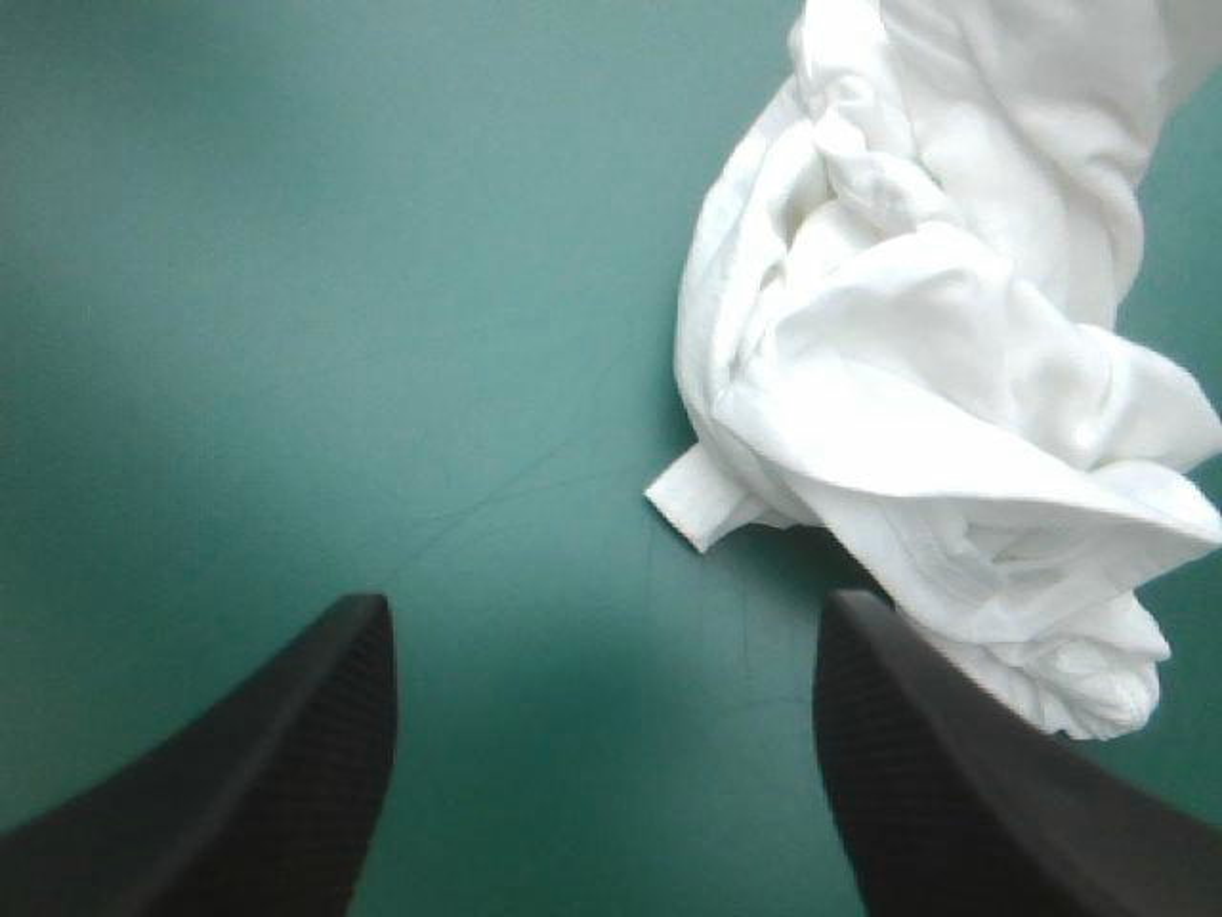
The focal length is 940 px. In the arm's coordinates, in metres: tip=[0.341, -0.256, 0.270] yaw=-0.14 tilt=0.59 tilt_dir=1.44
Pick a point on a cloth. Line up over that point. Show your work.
Cloth: at (905, 373)
Going straight down, the gripper lands at: (617, 639)
Gap right in the picture ≈ 0.075 m
Gap up in the picture ≈ 0.065 m
Picture right, in the arm's axes = (cos(yaw), sin(yaw)) = (cos(-0.14), sin(-0.14)) = (0.990, -0.140)
Picture up, in the arm's axes = (-sin(yaw), cos(yaw)) = (0.140, 0.990)
Move = gap right × picture right + gap up × picture up = 0.075 × (0.990, -0.140) + 0.065 × (0.140, 0.990) = (0.083, 0.054) m
Goal = tip + move = (0.341, -0.256) + (0.083, 0.054) = (0.424, -0.202) m
Distance to move = √(0.083² + 0.054²) = 0.099 m
Lined up before moving (within 0.02 m)? 0.099 ≥ 0.02, so no
